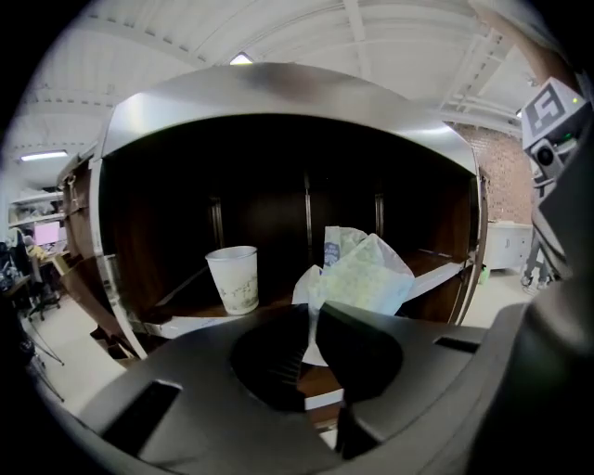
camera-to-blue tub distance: no blue tub in this image
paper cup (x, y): (234, 279)
